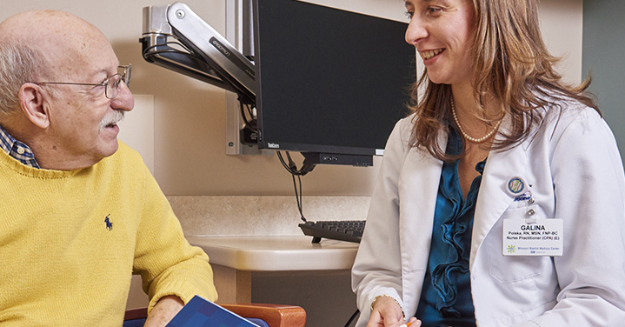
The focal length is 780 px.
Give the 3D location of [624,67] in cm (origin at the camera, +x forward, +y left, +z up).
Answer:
(232, -89, 27)

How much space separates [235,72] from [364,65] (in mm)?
327

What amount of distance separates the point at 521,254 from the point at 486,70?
0.98 ft

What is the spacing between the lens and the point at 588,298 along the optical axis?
3.74 feet

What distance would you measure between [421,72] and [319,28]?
515 mm

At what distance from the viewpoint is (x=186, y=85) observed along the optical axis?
2032 mm

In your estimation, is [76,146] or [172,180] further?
[172,180]

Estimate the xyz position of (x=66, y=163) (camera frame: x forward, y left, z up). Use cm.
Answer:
(113, 36, 0)

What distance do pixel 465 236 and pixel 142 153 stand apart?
99 centimetres

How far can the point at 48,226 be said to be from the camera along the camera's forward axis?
1081 millimetres

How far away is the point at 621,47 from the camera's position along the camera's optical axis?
7.64 ft

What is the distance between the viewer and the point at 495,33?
4.17 ft

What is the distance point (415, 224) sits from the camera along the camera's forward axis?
50.5 inches

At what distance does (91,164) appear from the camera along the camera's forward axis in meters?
1.16

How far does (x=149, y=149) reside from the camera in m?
1.98

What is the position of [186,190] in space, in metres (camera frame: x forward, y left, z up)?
(2.04, 0.33, -0.07)

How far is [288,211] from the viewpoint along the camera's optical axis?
2116 mm

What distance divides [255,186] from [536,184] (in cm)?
103

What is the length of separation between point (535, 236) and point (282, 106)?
74 centimetres

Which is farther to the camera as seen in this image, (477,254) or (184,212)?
(184,212)

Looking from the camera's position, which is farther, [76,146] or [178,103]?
[178,103]
